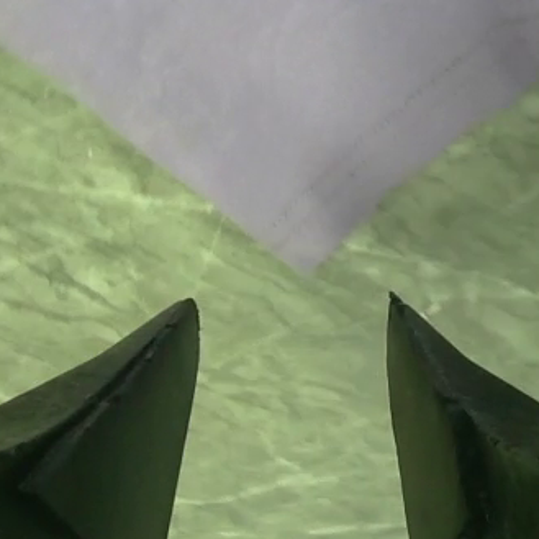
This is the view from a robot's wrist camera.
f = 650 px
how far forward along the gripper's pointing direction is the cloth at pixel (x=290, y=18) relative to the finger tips 7.5 cm
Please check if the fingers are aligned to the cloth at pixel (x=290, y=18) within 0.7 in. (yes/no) no
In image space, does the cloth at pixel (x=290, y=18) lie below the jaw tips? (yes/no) no
